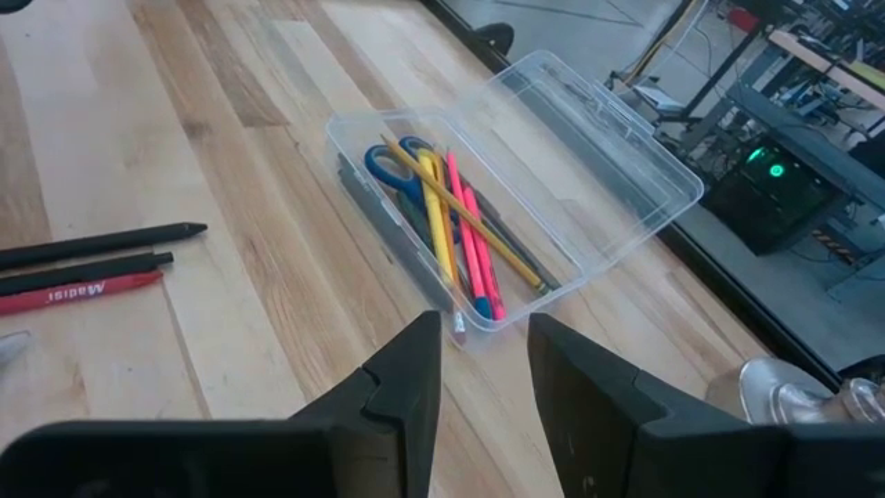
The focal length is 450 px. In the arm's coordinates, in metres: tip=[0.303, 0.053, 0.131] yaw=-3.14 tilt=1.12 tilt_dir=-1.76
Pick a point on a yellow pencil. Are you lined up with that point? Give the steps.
Yellow pencil: at (436, 220)
Spot straight below the gripper: (349, 484)
Error right in the image ≈ 0.037 m
Error up in the image ≈ 0.187 m
Image right, in the arm's axes = (cos(yaw), sin(yaw)) = (cos(-3.14), sin(-3.14)) = (-1.000, -0.002)
Image up, in the arm's axes = (-sin(yaw), cos(yaw)) = (0.002, -1.000)
Move = error right × image right + error up × image up = 0.037 × (-1.000, -0.002) + 0.187 × (0.002, -1.000) = (-0.037, -0.187) m
Target = tip + move = (0.303, 0.053) + (-0.037, -0.187) = (0.266, -0.134) m
Length of the move = √((-0.037)² + (-0.187)²) = 0.191 m
Lined up (within 0.02 m)? 0.191 ≥ 0.02, so no
